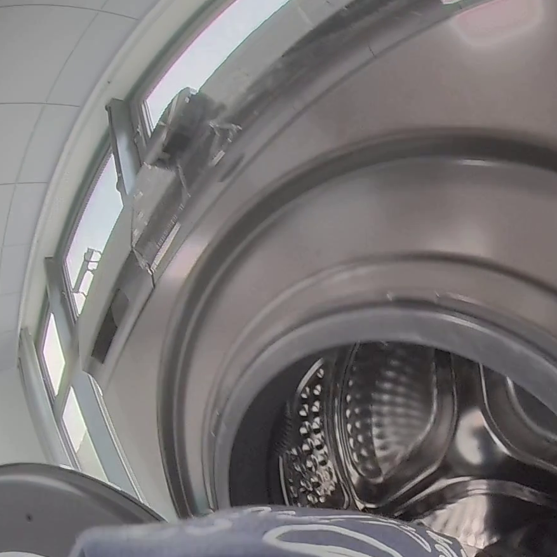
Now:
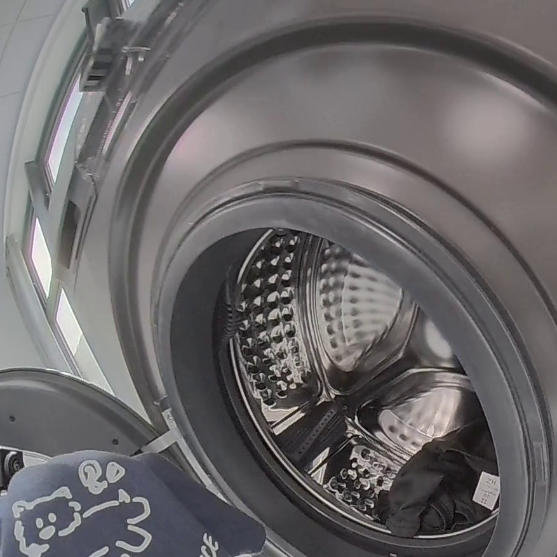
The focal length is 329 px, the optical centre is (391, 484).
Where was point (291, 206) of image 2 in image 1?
[426, 320]
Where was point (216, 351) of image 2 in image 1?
[268, 464]
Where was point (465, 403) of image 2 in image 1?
[501, 507]
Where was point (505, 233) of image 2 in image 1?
out of view
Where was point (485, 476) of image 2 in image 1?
out of view
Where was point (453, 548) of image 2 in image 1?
out of view
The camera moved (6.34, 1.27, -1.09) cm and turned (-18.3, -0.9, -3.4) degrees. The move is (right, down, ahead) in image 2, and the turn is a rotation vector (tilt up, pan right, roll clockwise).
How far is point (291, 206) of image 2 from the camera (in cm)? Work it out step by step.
Same point in image 1: (426, 320)
Lens distortion: too large to triangulate
Depth by eye: about 11.1 cm
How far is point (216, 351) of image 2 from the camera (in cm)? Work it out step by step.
Same point in image 1: (268, 464)
Lens distortion: too large to triangulate
Depth by eye: about 26.8 cm
